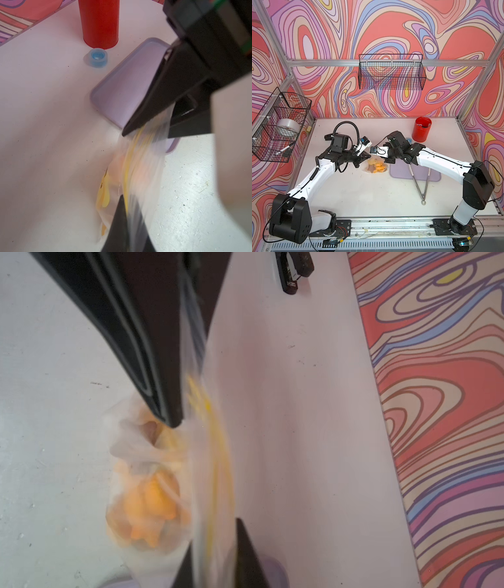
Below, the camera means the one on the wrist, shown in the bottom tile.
What's the left/right, up/down, in/out move that gets the jaws onto the black stapler at 293,258 in cm? right by 11.0, up by 13.0, forward by 36.0
